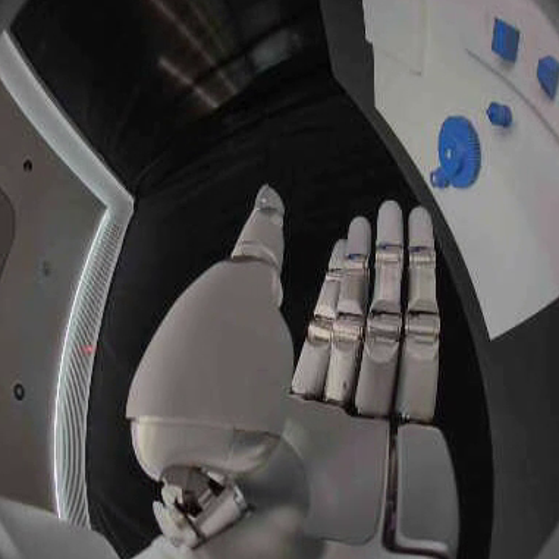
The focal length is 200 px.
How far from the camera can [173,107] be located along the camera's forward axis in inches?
37.49

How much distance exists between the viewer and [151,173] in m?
1.273

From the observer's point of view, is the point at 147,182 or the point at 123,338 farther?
the point at 147,182

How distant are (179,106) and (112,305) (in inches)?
42.93

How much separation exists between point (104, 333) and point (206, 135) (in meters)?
1.219

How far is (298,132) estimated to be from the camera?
956 mm

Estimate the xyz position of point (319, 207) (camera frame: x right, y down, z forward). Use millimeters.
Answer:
(153, -224, 748)

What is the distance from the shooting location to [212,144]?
46.76 inches

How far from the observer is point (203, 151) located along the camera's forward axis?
1.219 metres

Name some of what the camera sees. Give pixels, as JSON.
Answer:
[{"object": "board", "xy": [514, 238]}, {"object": "gear", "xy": [454, 150]}]

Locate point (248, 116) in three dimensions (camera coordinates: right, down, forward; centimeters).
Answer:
(-19.1, -79.9, 106.9)

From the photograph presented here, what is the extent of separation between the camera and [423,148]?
215mm

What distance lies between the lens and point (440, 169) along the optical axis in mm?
167

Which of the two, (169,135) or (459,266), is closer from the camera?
(459,266)

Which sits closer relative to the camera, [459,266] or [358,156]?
[459,266]

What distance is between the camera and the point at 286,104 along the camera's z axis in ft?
3.366

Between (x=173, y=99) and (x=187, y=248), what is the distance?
75.4 cm

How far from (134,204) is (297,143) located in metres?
1.372
